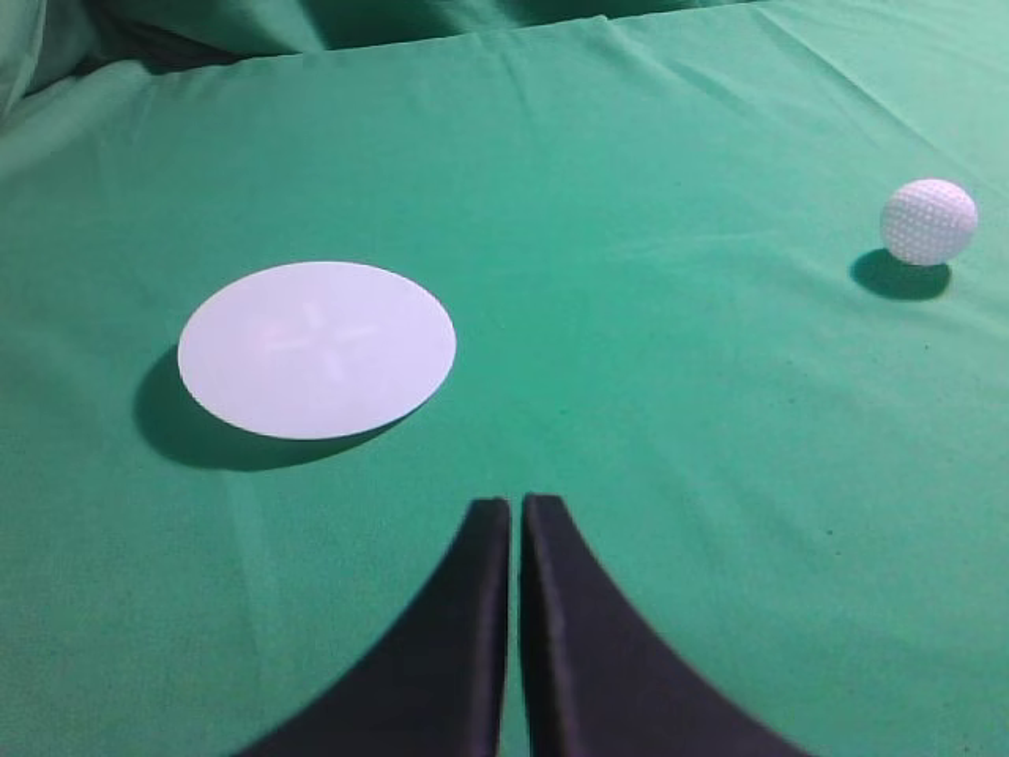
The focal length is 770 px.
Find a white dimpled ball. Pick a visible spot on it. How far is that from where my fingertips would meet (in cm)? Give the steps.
Where the fingertips would meet: at (519, 556), depth ≈ 12.0 cm
White dimpled ball: at (930, 220), depth ≈ 35.3 cm
Ahead = object depth - fingertip depth = 35.3 - 12.0 = 23.3 cm
Right of the fingertips ≈ 19.0 cm
Down from the fingertips ≈ -9.1 cm
Total distance = √(ahead² + right² + down²) = √(23.3² + 19.0² + (-9.1)²) = 31.4 cm
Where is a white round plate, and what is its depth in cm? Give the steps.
Location: (306, 350)
Edges: (178, 350), (454, 350)
Size in pixels = 454 - 178 = 276 px
Physical size ≈ 11.9 cm
Depth = focal length · physical size / size in pixels = 770 · 11.9 / 276 = 33.2 cm
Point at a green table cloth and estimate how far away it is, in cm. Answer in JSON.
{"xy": [636, 204], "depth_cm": 43.8}
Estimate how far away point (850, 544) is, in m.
0.261
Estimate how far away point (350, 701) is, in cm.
6.7
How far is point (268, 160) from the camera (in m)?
0.508
